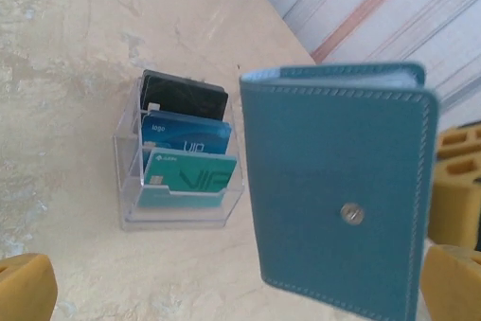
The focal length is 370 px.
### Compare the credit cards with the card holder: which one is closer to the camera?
card holder

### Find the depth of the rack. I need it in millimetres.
341

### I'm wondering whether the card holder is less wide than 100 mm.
yes

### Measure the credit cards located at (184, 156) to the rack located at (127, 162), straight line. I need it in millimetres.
60

